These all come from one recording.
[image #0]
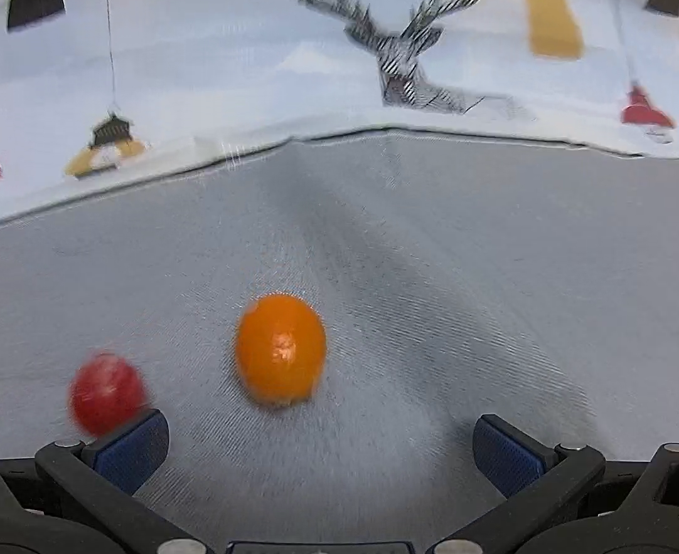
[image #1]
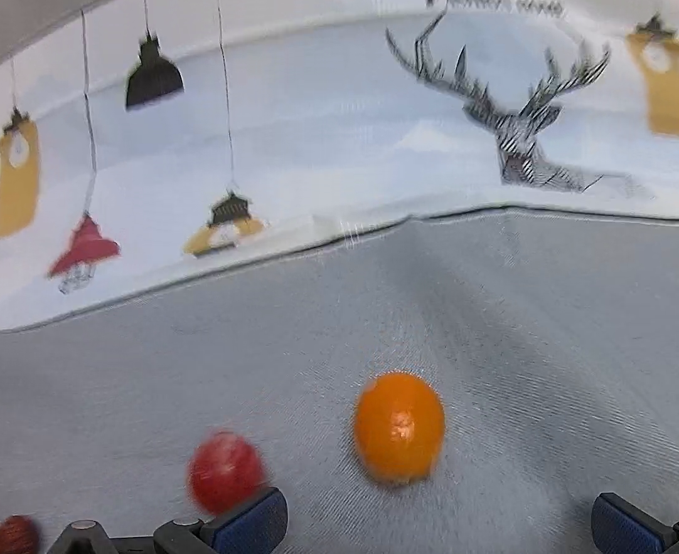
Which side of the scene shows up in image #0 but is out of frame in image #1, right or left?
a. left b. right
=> b.
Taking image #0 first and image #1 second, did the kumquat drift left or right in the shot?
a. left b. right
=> b.
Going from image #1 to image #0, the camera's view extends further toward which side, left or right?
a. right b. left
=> a.
